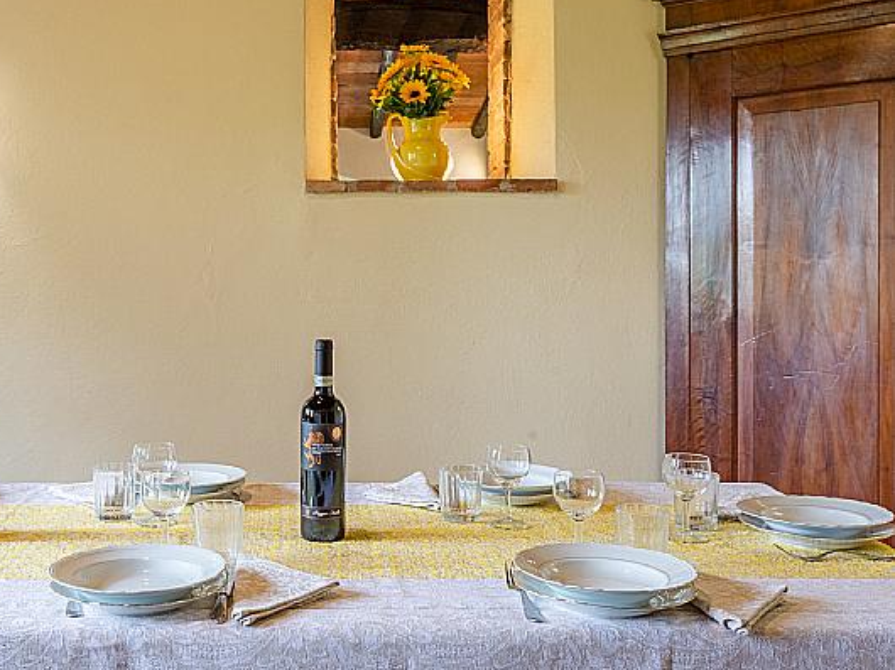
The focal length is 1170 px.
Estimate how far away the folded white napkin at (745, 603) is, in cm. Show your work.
Edges: (695, 583), (786, 594)
Physical size: about 11.1 cm
Size in pixels = sqrt((786 - 695)^2 + (594 - 583)^2) = 92 px
Distance from the camera = focal length * physical size / size in pixels = 1170 * 11.1 / 92 = 141.2 cm
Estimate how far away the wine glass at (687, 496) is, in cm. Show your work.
Edges: (687, 452), (687, 541)
Physical size: about 13.7 cm
Size in pixels = 541 - 452 = 89 px
Distance from the camera = focal length * physical size / size in pixels = 1170 * 13.7 / 89 = 180.1 cm
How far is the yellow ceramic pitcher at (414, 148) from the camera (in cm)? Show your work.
Edges: (418, 118), (418, 182)
Physical size: about 17.6 cm
Size in pixels = 182 - 118 = 64 px
Distance from the camera = focal length * physical size / size in pixels = 1170 * 17.6 / 64 = 321.8 cm
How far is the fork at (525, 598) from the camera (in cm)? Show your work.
Edges: (505, 562), (542, 623)
Physical size: about 8.5 cm
Size in pixels = sqrt((542 - 505)^2 + (623 - 562)^2) = 71 px
Distance from the camera = focal length * physical size / size in pixels = 1170 * 8.5 / 71 = 140.1 cm
